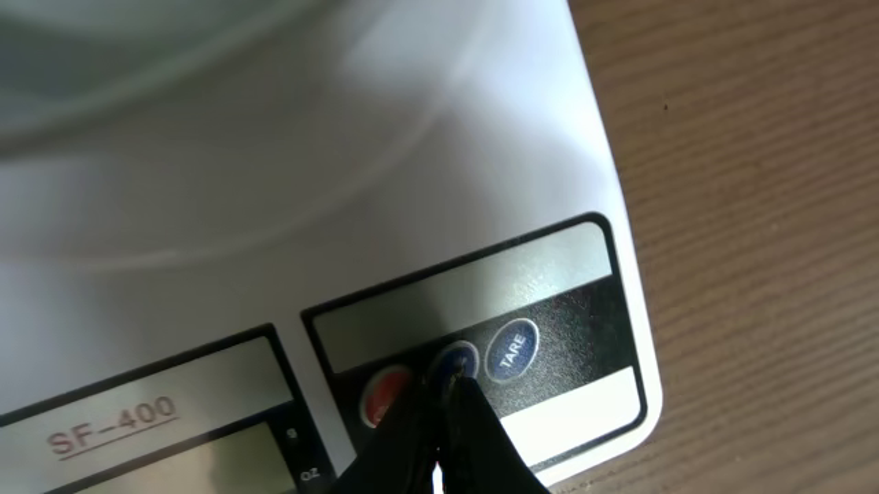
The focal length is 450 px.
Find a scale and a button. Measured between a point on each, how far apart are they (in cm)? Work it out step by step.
Scale: at (312, 218), depth ≈ 8.7 cm
Button: at (511, 351), depth ≈ 9.8 cm
Gap across the image ≈ 5.0 cm
Depth gap = 9.8 − 8.7 = 1.1 cm
Total distance = √(gap across the image² + depth gap²) = √(5.0² + 1.1²) = 5.1 cm
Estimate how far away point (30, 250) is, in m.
0.08
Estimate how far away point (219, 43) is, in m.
0.09
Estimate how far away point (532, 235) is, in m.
0.10
